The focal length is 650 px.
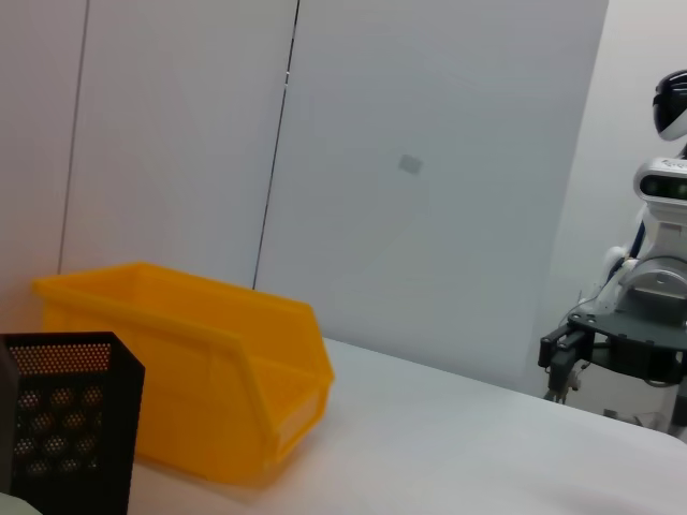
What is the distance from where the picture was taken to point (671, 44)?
7.316 ft

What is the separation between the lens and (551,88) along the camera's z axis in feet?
2.715

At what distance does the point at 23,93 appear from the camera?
506 mm

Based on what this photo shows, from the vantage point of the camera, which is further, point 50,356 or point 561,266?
point 561,266

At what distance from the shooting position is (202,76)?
0.737m

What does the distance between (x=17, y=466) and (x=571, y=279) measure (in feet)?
7.471

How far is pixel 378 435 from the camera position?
631 millimetres

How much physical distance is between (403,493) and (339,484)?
5.2 centimetres

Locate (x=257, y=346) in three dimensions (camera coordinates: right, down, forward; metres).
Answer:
(-0.073, 0.079, 0.600)

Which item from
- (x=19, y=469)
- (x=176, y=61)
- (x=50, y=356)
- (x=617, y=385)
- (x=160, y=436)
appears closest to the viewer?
(x=19, y=469)

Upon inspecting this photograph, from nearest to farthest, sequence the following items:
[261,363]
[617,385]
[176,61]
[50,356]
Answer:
[50,356] < [261,363] < [176,61] < [617,385]

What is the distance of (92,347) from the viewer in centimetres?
45.3

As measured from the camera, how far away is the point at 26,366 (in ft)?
1.416

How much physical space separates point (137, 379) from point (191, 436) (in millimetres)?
106

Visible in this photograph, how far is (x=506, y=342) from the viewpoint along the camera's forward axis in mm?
868

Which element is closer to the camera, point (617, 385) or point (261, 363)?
point (261, 363)

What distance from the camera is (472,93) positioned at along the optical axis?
857 mm

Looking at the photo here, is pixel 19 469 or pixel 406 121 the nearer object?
pixel 19 469

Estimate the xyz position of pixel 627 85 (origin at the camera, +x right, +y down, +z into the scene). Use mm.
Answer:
(1004, -605, 2281)

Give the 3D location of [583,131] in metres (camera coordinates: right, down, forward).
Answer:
(0.875, -0.457, 2.337)

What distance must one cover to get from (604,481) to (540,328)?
74.74 inches

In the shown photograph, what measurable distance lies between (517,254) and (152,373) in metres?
0.528

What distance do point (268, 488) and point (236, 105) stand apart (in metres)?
0.494
